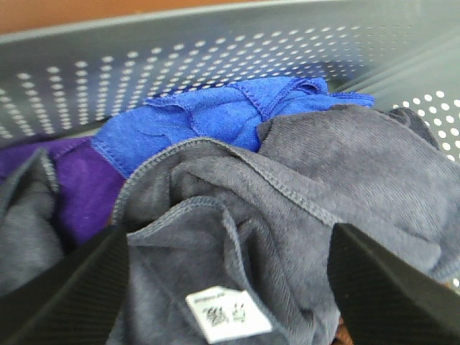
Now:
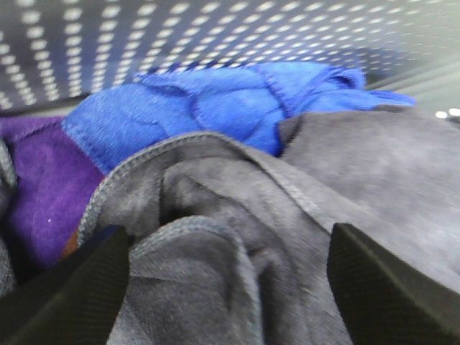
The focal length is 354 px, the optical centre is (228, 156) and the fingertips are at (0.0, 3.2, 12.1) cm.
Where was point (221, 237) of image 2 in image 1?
[215, 208]
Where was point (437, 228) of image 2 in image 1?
[377, 193]
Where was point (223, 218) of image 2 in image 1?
[218, 202]
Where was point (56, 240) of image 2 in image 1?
[93, 232]
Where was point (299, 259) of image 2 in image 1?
[275, 224]
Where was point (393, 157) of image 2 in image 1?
[341, 144]
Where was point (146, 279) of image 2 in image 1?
[163, 248]
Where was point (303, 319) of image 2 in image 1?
[281, 267]
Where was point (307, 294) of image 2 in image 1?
[282, 249]
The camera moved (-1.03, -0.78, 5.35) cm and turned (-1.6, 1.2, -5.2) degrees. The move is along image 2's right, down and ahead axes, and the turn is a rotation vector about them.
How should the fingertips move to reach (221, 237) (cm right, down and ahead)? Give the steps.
Match in image 1: (215, 208)
Lens distortion: small
Without the rotation = (215, 208) rotated by (1.6, -1.2, 5.2) degrees = (203, 196)
Shift in y = 196 - 237 = -41 px
Pixels from centre = 196 - 156 = 40 px
Depth = (focal length · move down - pixels from centre · move ahead) / shift = (354 · (-0.78) - 40 · 5.35) / (-41) = (-276.12 - 214) / (-41) = -490.12 / (-41) = 12.0 cm
Right of the camera = (x - centre x) · depth / focal length = (221 - 228) · 12.0 / 354 = -0.2 cm
Down from the camera = (y - centre y) · depth / focal length = (237 - 156) · 12.0 / 354 = 2.7 cm
Offset = (right, down, depth) - fingertips = (-0.2, 2.7, 12.0) - (0.0, 3.2, 12.1) = (-0.2, -0.5, -0.1) cm
Between the fingers? yes
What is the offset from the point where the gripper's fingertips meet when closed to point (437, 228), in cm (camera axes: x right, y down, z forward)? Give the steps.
Match in image 1: (377, 193)
Lens distortion: small
Without the rotation = (377, 193) rotated by (1.6, -1.2, 5.2) degrees = (364, 196)
Shift in x = 364 - 437 = -73 px
Pixels from centre = 364 - 228 = 136 px
Depth = (focal length · move right - pixels from centre · move ahead) / shift = (354 · (-1.03) - 136 · 5.35) / (-73) = (-364.62 - 727.6) / (-73) = -1092.22 / (-73) = 15.0 cm
Right of the camera = (x - centre x) · depth / focal length = (437 - 228) · 15.0 / 354 = 8.9 cm
Down from the camera = (y - centre y) · depth / focal length = (228 - 156) · 15.0 / 354 = 3.1 cm
Offset = (right, down, depth) - fingertips = (8.9, 3.1, 15.0) - (0.0, 3.2, 12.1) = (8.9, -0.1, 2.9) cm
Between the fingers? no
